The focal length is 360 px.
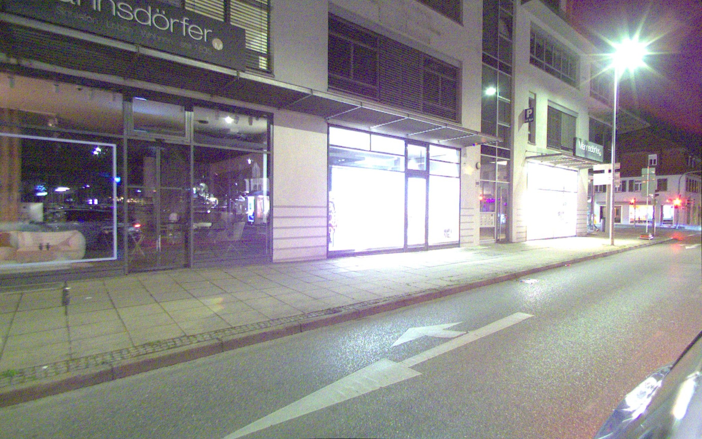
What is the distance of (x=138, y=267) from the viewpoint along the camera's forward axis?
7.09 m

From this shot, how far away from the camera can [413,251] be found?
37.7 ft

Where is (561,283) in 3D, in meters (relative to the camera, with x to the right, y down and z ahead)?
(4.54, 1.38, 7.68)

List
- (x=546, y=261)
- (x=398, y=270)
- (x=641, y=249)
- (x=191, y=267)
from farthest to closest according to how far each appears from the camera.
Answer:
(x=641, y=249) > (x=546, y=261) > (x=398, y=270) > (x=191, y=267)

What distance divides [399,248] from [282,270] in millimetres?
4789

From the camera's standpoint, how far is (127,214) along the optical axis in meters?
6.87

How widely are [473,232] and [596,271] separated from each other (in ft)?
16.6

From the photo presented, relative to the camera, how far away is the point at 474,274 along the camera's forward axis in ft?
25.8

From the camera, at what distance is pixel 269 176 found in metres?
8.62

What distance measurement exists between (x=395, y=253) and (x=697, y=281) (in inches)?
273

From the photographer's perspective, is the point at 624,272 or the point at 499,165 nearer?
the point at 624,272

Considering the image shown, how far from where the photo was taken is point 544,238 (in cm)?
1739

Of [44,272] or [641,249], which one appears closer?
[44,272]

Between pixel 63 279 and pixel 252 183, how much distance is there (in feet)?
20.1

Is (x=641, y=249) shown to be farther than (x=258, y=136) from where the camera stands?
Yes

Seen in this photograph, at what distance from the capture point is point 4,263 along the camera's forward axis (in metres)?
6.02

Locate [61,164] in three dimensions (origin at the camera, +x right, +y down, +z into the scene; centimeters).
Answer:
(-1343, -232, 1716)

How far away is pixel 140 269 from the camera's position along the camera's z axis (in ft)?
23.4

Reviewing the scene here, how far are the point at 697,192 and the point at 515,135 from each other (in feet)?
141

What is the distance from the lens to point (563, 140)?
63.3 feet

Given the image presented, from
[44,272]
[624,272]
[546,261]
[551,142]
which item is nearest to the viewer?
[44,272]

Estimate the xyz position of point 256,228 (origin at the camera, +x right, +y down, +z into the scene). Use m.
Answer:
(-2.50, 0.35, 10.12)

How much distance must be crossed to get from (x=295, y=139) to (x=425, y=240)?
5.70m
